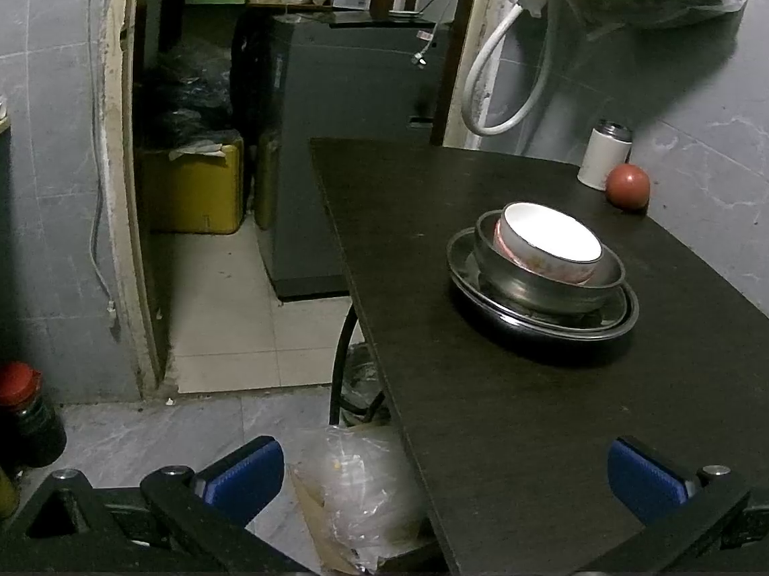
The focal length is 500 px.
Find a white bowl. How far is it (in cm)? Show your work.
Location: (535, 237)
Edge pixels: (499, 221), (596, 264)
Apparent span = sqrt((596 - 499)^2 + (264 - 221)^2) = 106 px
True span ≈ 8.2 cm
Depth = focal length * true span / apparent span = 500 * 8.2 / 106 = 38.7 cm
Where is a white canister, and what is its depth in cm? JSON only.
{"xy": [609, 140], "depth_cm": 72.8}
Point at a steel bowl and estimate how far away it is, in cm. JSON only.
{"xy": [546, 295], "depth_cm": 36.0}
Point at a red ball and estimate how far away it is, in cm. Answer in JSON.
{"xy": [628, 183], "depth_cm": 68.9}
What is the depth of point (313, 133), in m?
1.263
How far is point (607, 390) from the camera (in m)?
0.359
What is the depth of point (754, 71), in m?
0.508
